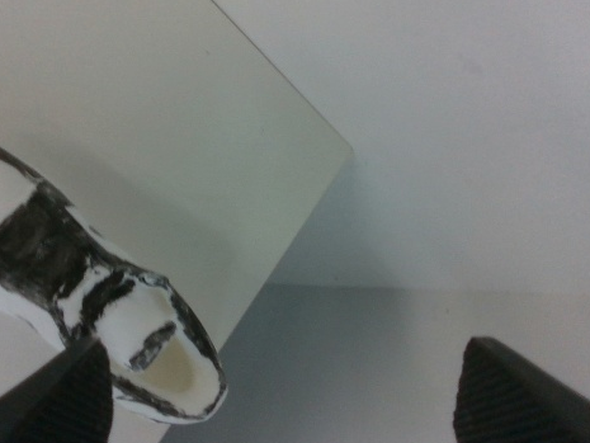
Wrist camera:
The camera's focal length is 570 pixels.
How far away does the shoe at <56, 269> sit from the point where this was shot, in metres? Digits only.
0.219
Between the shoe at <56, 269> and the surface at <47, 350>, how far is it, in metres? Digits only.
0.068
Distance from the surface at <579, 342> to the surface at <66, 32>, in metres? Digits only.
0.320
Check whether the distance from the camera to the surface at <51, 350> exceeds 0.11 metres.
yes
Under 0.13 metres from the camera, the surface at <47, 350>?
no
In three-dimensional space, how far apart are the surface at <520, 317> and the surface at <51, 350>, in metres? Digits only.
0.275
